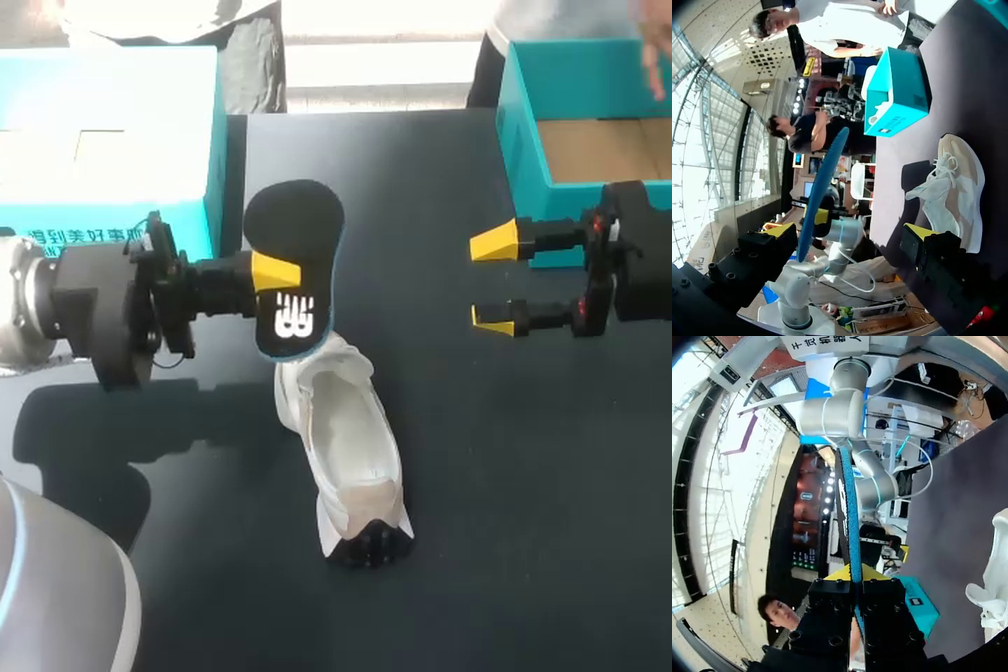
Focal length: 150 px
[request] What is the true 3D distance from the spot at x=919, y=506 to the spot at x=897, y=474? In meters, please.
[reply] Approximately 0.86 metres.
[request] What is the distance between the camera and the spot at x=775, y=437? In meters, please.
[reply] Approximately 4.90 metres.
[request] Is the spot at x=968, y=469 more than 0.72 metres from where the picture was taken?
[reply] No.
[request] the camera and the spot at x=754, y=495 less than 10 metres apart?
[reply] Yes.
